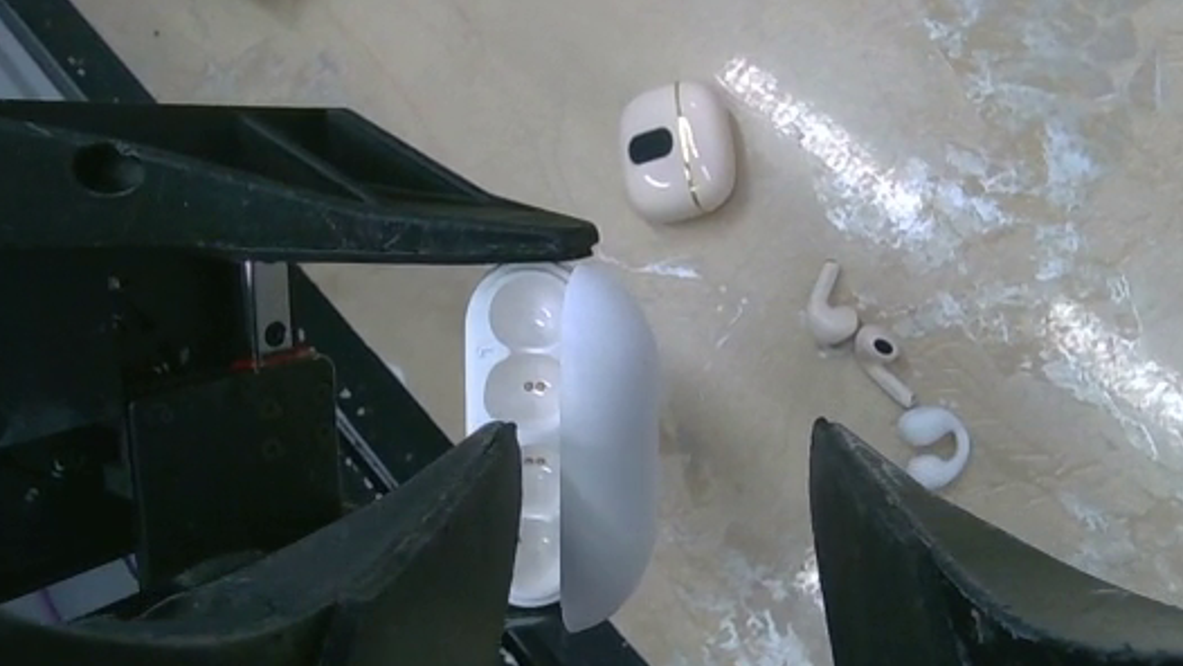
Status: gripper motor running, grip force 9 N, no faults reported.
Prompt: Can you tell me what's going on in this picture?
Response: Black gripper fingers surround an open white earbud case over a shiny beige surface, where a closed pale case and a few loose earbuds are lying.

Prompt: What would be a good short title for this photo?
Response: Earbuds and cases among robot grippers

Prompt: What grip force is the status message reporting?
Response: 9 N

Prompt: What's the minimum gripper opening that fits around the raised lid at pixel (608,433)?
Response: about 1.8 cm

